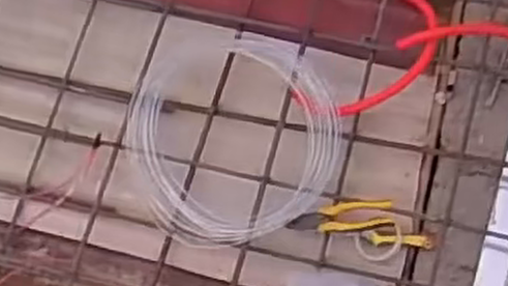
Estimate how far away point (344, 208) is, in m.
1.54
